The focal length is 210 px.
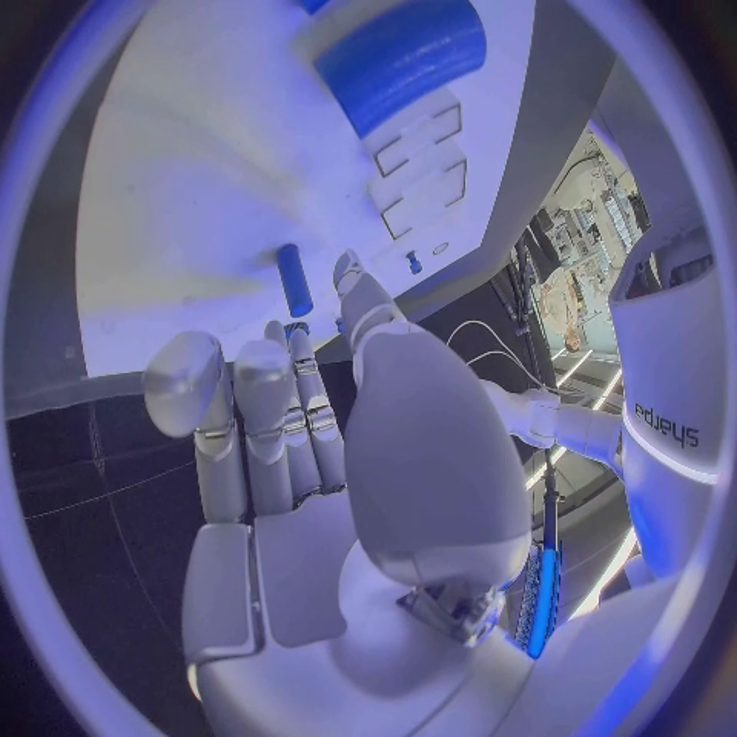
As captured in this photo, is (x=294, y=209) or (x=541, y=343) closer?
(x=294, y=209)

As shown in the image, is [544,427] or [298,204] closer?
[298,204]

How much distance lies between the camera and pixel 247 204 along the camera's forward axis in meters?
0.092

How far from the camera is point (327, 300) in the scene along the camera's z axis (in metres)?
0.254

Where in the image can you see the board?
(185, 185)

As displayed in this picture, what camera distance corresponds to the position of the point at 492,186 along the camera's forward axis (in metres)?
0.161

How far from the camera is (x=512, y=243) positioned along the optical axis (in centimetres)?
36.7

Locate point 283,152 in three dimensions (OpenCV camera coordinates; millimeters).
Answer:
(-38, -85, 77)

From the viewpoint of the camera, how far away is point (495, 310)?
664 mm

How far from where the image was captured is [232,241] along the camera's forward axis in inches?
4.20

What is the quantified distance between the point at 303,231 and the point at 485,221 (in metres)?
0.250

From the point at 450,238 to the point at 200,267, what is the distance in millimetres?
268

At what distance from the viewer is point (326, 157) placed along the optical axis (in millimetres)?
90

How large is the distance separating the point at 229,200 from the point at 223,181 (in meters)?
0.011

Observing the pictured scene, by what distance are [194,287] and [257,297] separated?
0.194 ft

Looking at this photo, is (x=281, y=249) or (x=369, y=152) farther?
(x=281, y=249)

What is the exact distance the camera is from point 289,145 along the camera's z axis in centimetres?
7.5

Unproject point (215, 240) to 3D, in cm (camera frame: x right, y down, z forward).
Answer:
(-8.7, -6.2, 9.8)
